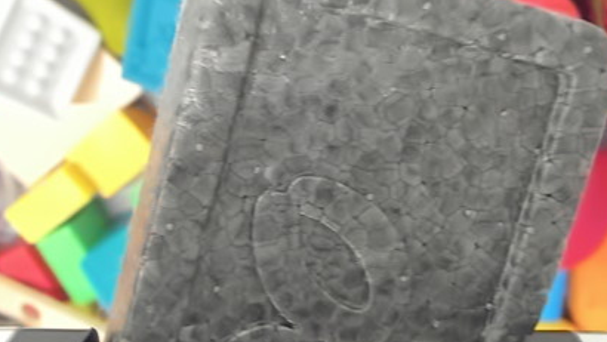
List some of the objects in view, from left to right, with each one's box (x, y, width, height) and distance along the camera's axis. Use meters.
- blue foam block: [83, 222, 46, 89], 0.412 m
- blue foam block: [540, 269, 29, 52], 0.435 m

